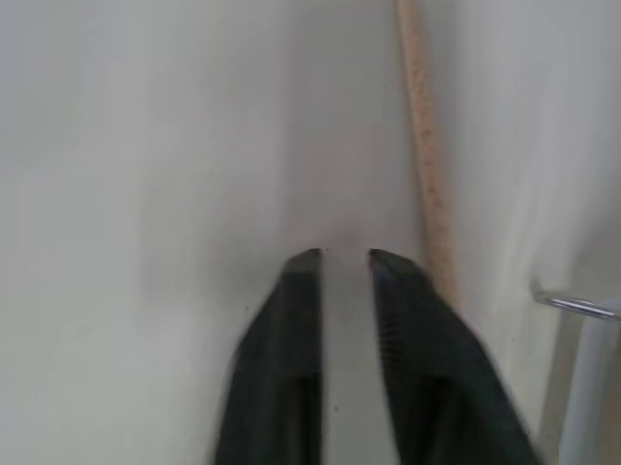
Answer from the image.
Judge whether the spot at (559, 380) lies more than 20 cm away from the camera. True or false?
false
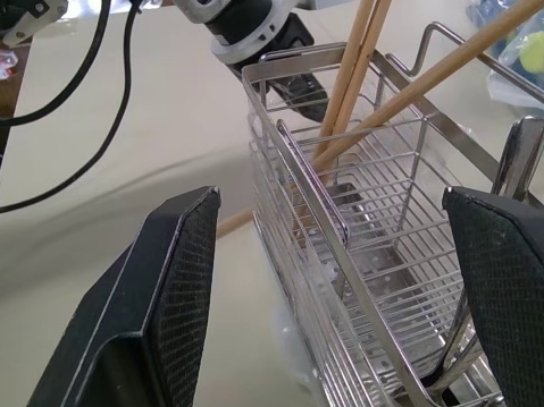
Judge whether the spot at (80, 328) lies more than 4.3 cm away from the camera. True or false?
true
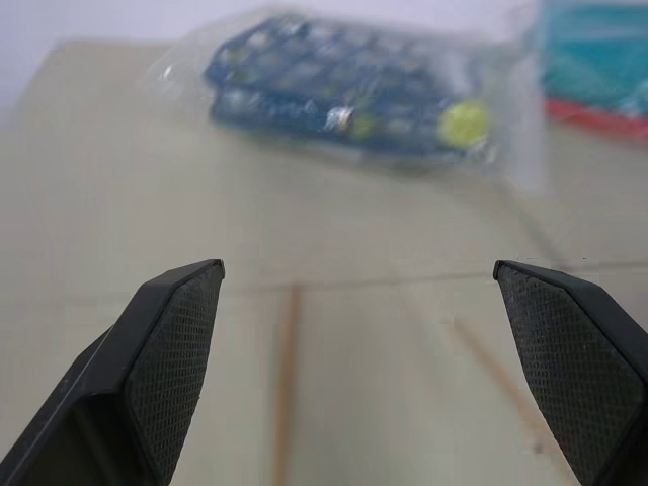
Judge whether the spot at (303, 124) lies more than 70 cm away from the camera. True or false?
false
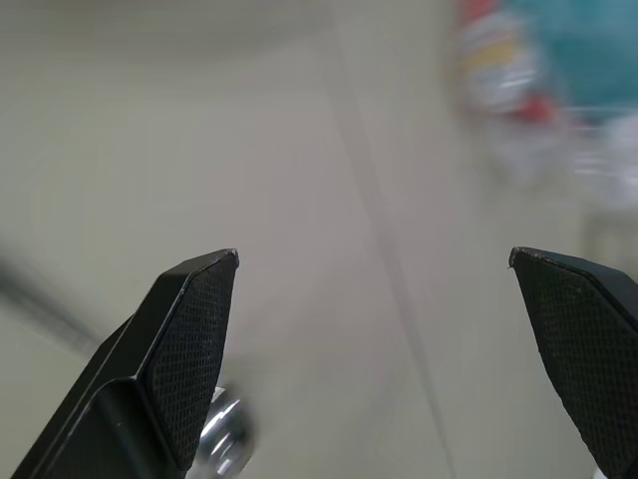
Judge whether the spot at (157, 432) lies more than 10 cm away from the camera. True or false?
false
